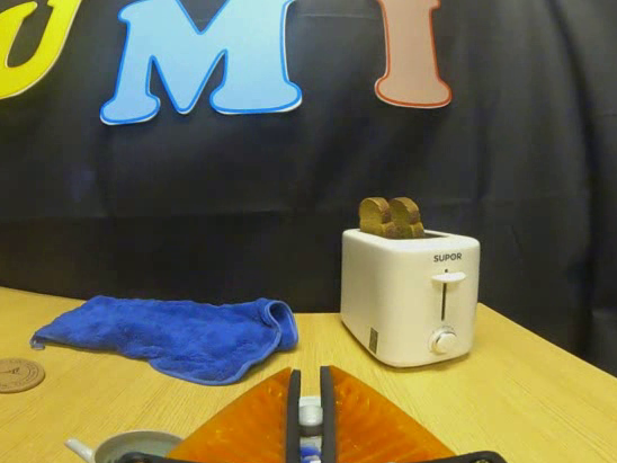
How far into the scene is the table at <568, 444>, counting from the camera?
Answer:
18.5 cm
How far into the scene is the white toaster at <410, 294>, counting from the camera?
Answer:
36.3 cm
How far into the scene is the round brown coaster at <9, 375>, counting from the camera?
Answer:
27.7 cm
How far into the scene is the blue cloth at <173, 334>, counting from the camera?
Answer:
45.8 cm
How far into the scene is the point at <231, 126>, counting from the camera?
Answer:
59.8 cm
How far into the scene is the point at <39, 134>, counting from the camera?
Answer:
57.0 cm
